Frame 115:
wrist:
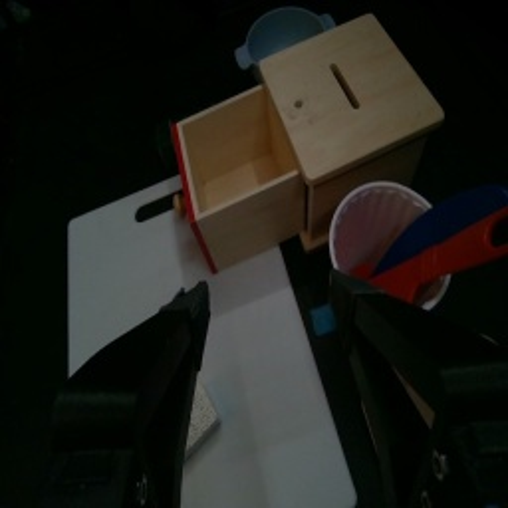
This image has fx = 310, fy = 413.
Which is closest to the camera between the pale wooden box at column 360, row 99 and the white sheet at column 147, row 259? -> The pale wooden box.
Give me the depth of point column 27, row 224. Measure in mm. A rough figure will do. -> About 469 millimeters.
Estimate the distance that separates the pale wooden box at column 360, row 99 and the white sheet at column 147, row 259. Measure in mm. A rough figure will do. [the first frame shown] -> About 297 millimeters.
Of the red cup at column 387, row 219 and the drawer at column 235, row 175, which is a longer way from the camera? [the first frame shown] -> The drawer.
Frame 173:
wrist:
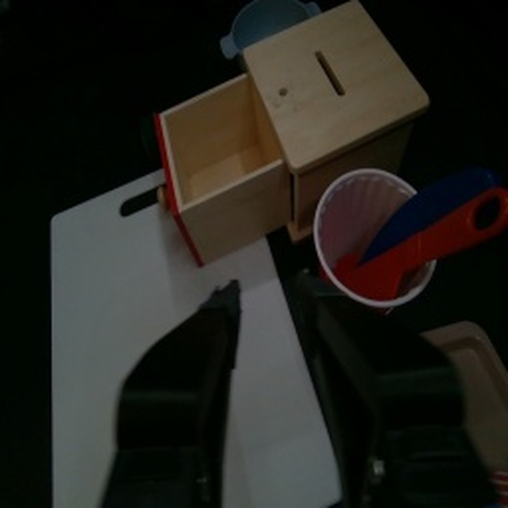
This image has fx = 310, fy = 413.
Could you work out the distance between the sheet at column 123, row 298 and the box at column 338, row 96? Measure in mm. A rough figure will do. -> About 303 millimeters.
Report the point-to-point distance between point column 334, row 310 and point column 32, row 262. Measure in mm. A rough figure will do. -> About 458 millimeters.
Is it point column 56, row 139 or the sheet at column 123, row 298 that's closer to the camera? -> The sheet at column 123, row 298.
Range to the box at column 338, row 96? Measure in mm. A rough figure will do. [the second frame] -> About 314 millimeters.
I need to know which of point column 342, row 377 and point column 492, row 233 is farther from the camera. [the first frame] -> Point column 342, row 377.
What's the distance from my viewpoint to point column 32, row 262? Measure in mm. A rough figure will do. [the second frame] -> About 421 millimeters.
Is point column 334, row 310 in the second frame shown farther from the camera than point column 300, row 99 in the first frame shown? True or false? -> False.
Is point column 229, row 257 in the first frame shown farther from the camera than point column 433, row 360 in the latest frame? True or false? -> True.
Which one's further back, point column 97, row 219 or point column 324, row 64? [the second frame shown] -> Point column 97, row 219.
